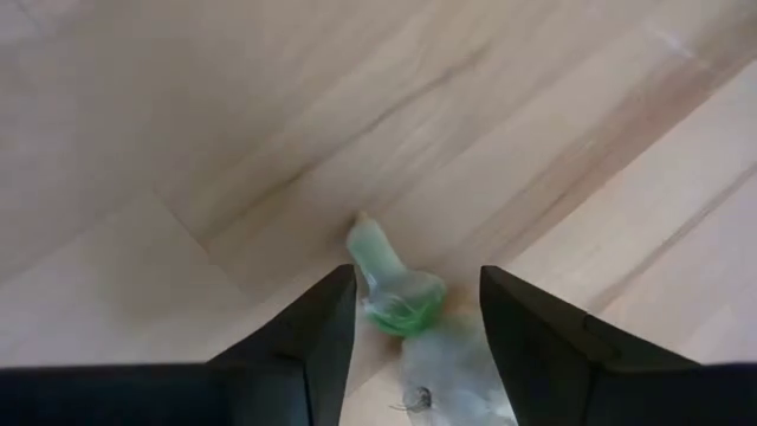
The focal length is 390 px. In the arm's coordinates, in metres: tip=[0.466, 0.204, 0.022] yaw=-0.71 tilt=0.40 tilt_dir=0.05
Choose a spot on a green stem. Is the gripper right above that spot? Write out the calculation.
Green stem: at (390, 283)
Going straight down, the gripper lands at: (397, 267)
Gap right in the picture ≈ -0.002 m
Gap up in the picture ≈ -0.005 m
Picture right, in the arm's axes = (cos(yaw), sin(yaw)) = (cos(-0.71), sin(-0.71)) = (0.758, -0.652)
Picture up, in the arm's axes = (-sin(yaw), cos(yaw)) = (0.652, 0.758)
Move = gap right × picture right + gap up × picture up = -0.002 × (0.758, -0.652) + (-0.005) × (0.652, 0.758) = (-0.005, -0.002) m
Goal = tip + move = (0.466, 0.204) + (-0.005, -0.002) = (0.461, 0.202) m
Length of the move = √((-0.005)² + (-0.002)²) = 0.005 m
Lined up (within 0.02 m)? 0.005 < 0.02, so yes
